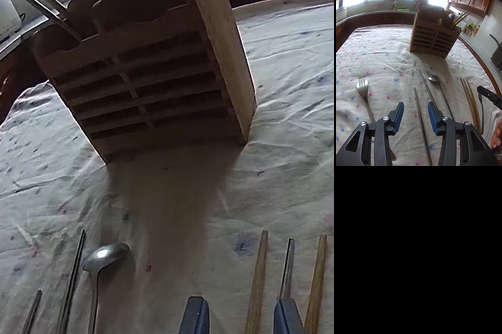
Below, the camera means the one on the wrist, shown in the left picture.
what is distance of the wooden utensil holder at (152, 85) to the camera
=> 27.3 cm
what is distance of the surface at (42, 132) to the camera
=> 49.1 cm
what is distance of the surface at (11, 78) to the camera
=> 141.1 cm
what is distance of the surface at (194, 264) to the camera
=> 21.1 cm
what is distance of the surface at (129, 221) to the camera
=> 26.7 cm
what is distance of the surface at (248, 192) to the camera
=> 23.7 cm
